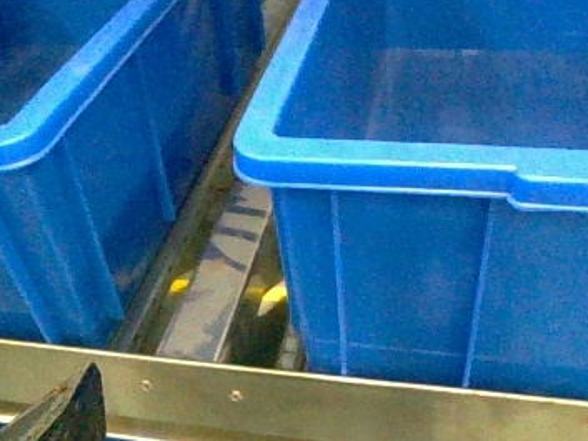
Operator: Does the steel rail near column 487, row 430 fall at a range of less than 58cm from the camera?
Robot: Yes
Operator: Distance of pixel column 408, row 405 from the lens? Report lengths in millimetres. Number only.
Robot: 342
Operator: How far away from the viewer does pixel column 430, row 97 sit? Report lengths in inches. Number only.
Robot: 27
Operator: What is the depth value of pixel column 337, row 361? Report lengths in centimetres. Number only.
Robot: 37
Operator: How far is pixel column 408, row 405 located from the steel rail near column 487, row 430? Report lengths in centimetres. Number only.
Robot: 4
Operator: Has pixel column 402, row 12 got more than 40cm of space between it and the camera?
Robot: Yes
